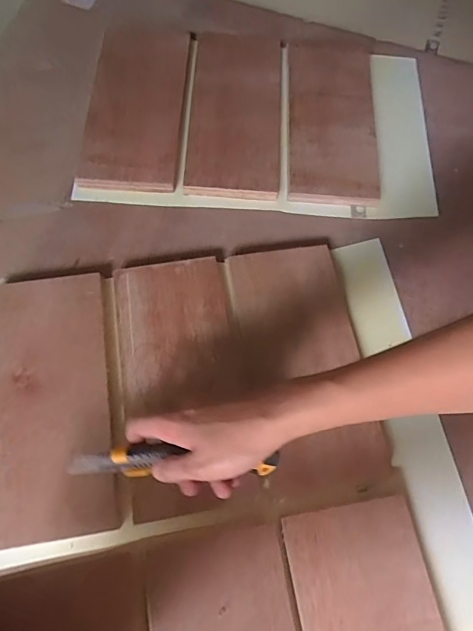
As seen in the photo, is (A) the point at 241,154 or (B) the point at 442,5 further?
(B) the point at 442,5

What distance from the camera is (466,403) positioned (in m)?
0.283

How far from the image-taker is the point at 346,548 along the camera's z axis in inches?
15.41

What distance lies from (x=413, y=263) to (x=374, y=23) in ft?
1.712

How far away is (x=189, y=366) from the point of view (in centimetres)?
44.9

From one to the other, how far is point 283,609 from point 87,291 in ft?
1.169

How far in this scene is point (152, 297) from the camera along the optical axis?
47.9cm

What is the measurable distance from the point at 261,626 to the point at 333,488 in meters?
0.130

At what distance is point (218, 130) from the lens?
56.6cm

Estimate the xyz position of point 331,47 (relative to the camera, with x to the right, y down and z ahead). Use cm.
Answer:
(14.1, -39.7, 64.9)

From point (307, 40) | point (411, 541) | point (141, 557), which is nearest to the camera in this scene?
point (141, 557)

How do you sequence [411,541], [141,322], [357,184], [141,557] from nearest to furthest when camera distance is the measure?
[141,557] < [411,541] < [141,322] < [357,184]

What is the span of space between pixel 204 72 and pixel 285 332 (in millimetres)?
377

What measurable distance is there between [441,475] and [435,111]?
49.6cm

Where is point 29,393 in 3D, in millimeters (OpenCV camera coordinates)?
(-204, 77, 433)

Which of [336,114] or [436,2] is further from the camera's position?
[436,2]

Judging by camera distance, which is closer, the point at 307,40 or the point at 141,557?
the point at 141,557

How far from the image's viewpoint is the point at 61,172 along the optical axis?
1.825 feet

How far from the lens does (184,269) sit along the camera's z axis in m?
0.492

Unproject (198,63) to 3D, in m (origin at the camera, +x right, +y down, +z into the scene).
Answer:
(-0.051, -0.342, 0.594)

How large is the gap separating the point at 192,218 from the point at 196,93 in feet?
0.597

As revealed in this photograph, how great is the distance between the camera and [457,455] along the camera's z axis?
0.452 meters

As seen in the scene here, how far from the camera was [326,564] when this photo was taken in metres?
0.385
